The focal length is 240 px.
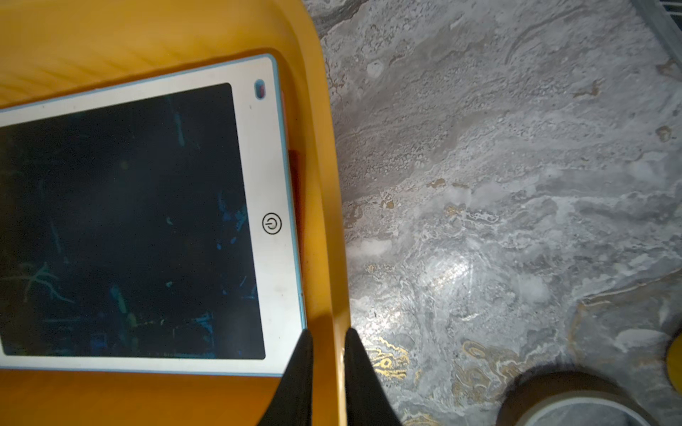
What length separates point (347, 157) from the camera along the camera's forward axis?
0.542 feet

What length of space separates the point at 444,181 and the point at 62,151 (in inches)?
9.81

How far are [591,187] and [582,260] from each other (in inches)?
1.73

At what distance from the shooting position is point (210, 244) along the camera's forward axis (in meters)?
0.163

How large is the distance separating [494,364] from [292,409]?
0.173 m

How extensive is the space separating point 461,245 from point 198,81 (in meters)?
0.193

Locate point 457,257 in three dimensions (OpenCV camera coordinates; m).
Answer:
(0.086, 0.031, 0.164)

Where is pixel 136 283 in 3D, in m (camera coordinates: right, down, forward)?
(-0.141, 0.050, 0.172)

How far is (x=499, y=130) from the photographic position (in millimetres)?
152

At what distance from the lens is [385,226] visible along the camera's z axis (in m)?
0.168

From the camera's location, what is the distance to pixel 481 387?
172 mm

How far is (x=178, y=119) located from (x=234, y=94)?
0.037 metres

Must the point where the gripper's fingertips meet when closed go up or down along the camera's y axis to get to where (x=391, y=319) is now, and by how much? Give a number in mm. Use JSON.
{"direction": "down", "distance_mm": 24}

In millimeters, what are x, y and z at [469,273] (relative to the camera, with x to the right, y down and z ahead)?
(95, 41, 164)

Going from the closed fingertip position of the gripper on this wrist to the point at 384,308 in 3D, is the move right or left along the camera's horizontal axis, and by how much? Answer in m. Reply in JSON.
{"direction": "right", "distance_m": 0.038}

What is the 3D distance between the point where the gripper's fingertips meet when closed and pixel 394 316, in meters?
0.093

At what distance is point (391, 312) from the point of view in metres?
0.174

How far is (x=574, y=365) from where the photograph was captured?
0.162 metres

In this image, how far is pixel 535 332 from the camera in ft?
0.534

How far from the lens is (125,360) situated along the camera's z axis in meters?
0.174

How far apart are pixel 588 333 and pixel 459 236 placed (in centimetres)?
10.3

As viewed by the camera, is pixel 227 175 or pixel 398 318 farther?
pixel 398 318

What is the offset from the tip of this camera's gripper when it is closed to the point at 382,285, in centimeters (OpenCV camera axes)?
(3.5, 0.0, 7.7)
